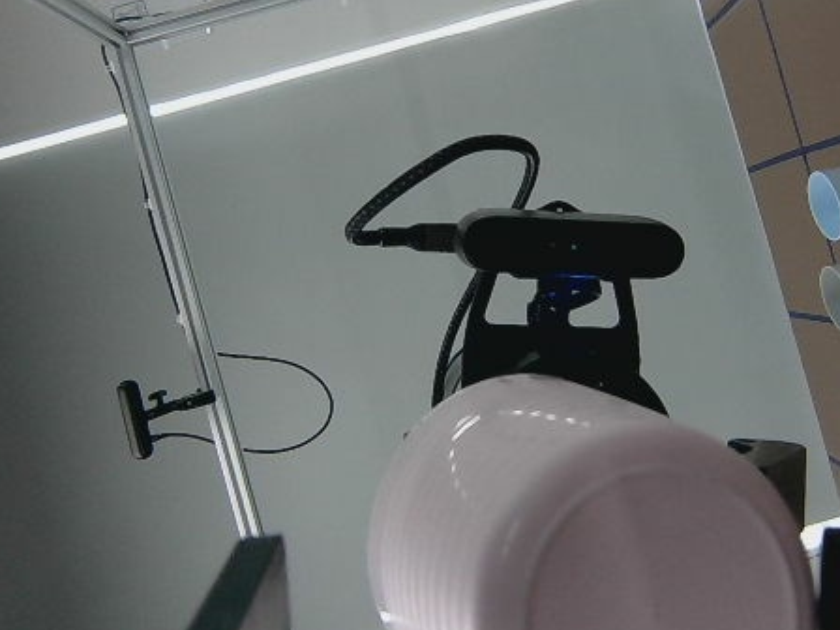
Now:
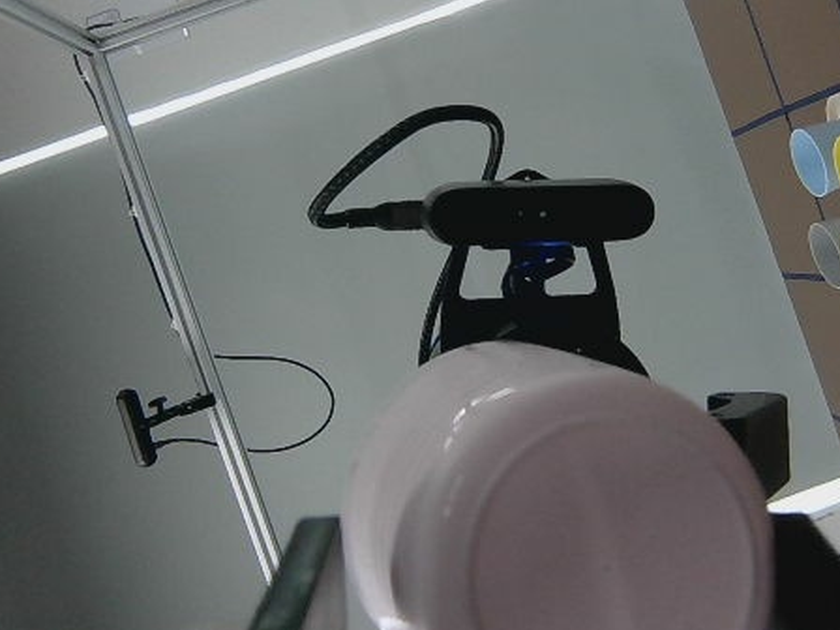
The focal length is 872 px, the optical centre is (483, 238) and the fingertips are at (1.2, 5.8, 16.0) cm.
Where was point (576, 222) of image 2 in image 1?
[606, 256]
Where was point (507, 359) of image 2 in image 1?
[547, 398]
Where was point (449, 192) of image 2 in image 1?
[483, 219]
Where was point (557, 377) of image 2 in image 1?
[608, 427]
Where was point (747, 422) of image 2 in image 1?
[772, 471]
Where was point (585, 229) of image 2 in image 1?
[614, 265]
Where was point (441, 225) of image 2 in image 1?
[474, 252]
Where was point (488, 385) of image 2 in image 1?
[538, 429]
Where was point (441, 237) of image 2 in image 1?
[472, 262]
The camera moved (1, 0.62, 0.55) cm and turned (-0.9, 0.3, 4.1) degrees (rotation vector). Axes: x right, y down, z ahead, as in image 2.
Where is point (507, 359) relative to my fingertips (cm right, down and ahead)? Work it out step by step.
Same point in image 1: (547, 398)
Lens distortion: small
Without the rotation = (547, 398) rotated by (0.9, -0.3, -4.1) degrees = (553, 379)
Shift in x = 553 − 507 = 46 px
Pixels from centre = 553 − 483 = 70 px
Depth = (focal length × move right − pixels from centre × move ahead) ÷ shift = (872 × 1 − 70 × 0.55) ÷ 46 = (872 − 38.5) ÷ 46 = 833.5 ÷ 46 = 18.1 cm
Right of the camera = (x − centre x) × depth ÷ focal length = (507 − 483) × 18.1 ÷ 872 = 0.5 cm
Down from the camera = (y − centre y) × depth ÷ focal length = (359 − 238) × 18.1 ÷ 872 = 2.5 cm
From the fingertips = (right, down, depth) − fingertips = (0.5, 2.5, 18.1) − (1.2, 5.8, 16.0) = (-0.7, -3.3, 2.1) cm
Between the fingers? no
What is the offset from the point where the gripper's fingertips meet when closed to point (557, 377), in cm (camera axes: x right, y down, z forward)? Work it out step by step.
Same point in image 1: (608, 427)
Lens distortion: small
Without the rotation = (608, 427) rotated by (0.9, -0.3, -4.1) degrees = (616, 403)
Shift in x = 616 − 557 = 59 px
Pixels from centre = 616 − 483 = 133 px
Depth = (focal length × move right − pixels from centre × move ahead) ÷ shift = (872 × 1 − 133 × 0.55) ÷ 59 = (872 − 73.15) ÷ 59 = 798.85 ÷ 59 = 13.5 cm
Right of the camera = (x − centre x) × depth ÷ focal length = (557 − 483) × 13.5 ÷ 872 = 1.1 cm
Down from the camera = (y − centre y) × depth ÷ focal length = (377 − 238) × 13.5 ÷ 872 = 2.2 cm
From the fingertips = (right, down, depth) − fingertips = (1.1, 2.2, 13.5) − (1.2, 5.8, 16.0) = (-0.1, -3.6, -2.5) cm
Between the fingers? no
